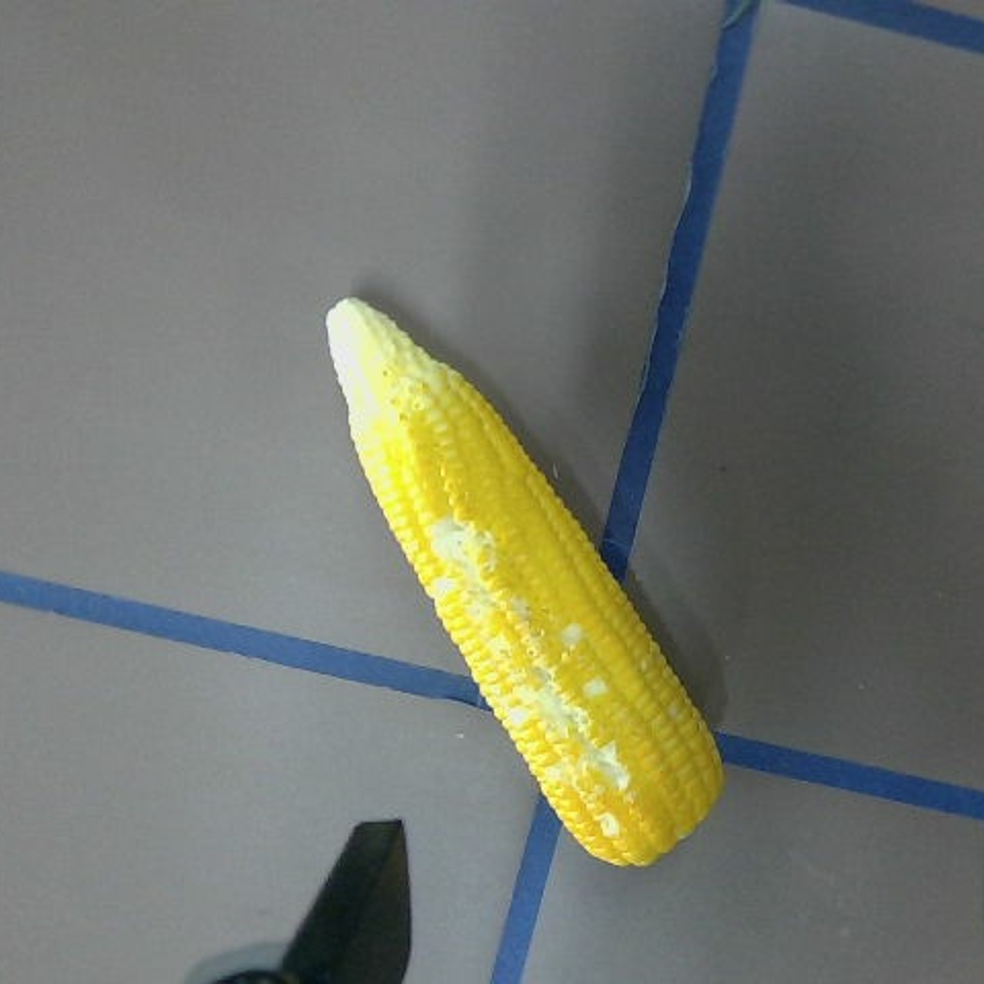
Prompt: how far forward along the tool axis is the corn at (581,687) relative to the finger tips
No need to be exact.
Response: Around 4 inches to go.

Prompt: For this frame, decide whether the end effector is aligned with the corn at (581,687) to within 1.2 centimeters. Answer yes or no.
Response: no

